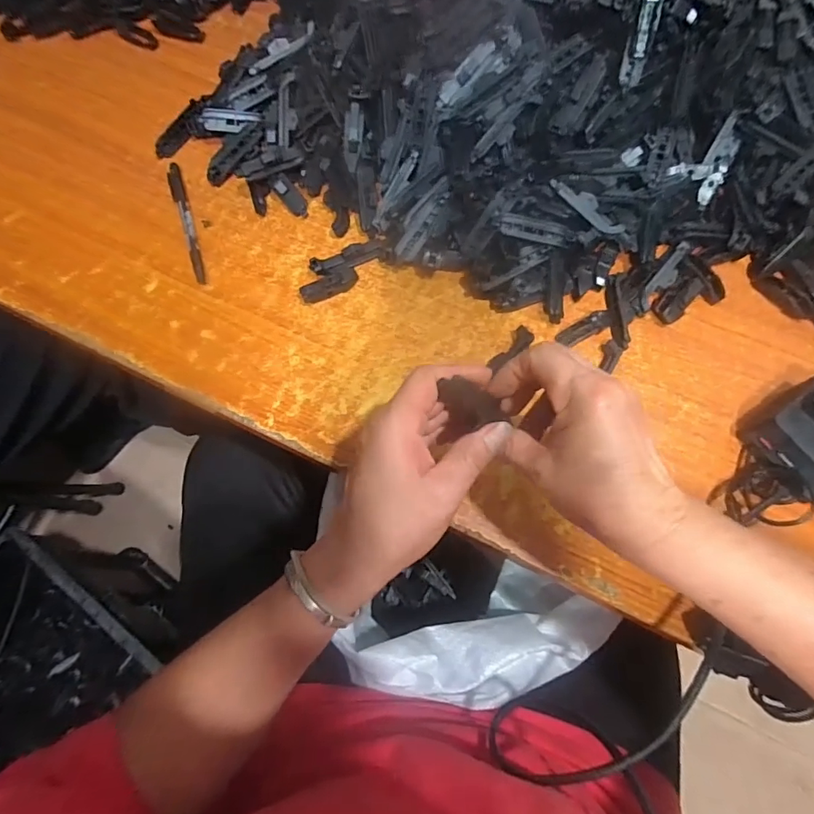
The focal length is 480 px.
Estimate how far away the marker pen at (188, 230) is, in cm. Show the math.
Edges: (171, 162), (203, 285)
Actual size across the view ≈ 11.9 cm
Apparent size = sqrt((203 - 171)^2 + (285 - 162)^2) = 127 px
Depth = focal length * actual size / apparent size = 480 * 11.9 / 127 = 45.0 cm
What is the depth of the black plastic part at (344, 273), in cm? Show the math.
Edges: (300, 287), (383, 257)
Actual size across the view ≈ 8.0 cm
Apparent size = sqrt((383 - 300)^2 + (287 - 257)^2) = 88 px
Depth = focal length * actual size / apparent size = 480 * 8.0 / 88 = 43.6 cm
